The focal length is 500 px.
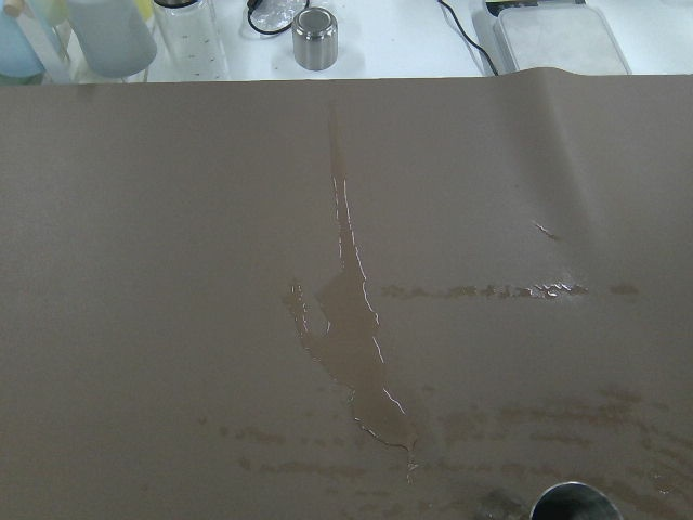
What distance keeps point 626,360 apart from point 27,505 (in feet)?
1.458

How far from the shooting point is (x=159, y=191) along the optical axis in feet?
1.461

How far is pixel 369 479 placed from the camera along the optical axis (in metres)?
0.350

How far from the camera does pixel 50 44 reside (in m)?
0.496

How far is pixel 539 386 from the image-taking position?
1.248 ft

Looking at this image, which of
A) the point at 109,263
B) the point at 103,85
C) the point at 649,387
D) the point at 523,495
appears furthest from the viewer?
the point at 103,85

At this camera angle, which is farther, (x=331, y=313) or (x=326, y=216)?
(x=326, y=216)

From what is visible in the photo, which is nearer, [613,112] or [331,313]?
[331,313]

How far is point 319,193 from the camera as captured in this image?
0.449 meters

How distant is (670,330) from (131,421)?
420 millimetres

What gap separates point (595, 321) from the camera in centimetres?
40.4

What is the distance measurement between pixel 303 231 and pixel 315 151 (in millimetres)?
85

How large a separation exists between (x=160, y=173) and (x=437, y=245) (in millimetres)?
255

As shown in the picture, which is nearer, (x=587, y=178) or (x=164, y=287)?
(x=164, y=287)

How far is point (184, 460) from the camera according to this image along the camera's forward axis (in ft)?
1.154

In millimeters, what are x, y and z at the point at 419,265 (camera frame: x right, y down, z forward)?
(61, 3, 421)

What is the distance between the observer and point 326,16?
618 millimetres

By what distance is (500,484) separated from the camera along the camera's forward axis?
0.351m

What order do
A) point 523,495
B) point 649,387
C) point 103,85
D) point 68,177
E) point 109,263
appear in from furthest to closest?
point 103,85 → point 68,177 → point 109,263 → point 649,387 → point 523,495

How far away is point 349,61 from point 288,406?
0.472m

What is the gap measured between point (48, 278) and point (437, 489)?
13.47 inches

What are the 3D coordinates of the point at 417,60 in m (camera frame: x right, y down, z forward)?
(0.093, -0.267, 0.663)

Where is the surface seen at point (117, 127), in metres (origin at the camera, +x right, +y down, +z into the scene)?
(-0.216, -0.128, 0.474)
